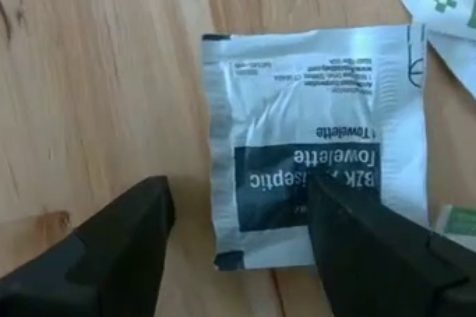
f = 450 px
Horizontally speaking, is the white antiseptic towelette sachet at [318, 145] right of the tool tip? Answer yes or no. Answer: Yes.
